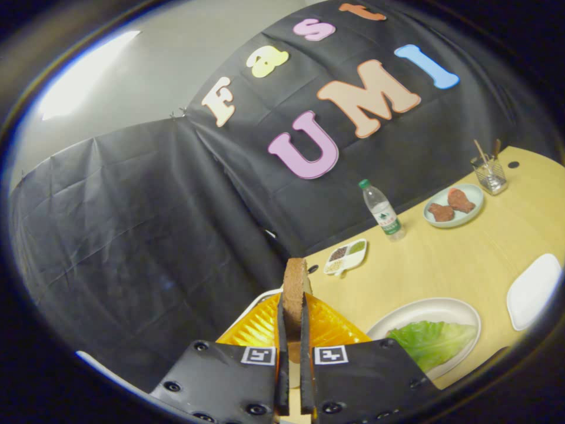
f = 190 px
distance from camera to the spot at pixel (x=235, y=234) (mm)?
About 977 millimetres.
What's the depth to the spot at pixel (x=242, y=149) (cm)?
About 109 centimetres from the camera.
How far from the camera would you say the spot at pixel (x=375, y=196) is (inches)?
Estimated at 20 inches.
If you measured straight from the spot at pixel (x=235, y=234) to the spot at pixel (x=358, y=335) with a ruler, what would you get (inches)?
Approximately 37 inches.
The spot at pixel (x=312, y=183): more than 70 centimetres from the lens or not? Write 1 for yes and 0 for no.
1
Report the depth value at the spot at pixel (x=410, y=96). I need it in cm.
I'd estimate 53 centimetres.
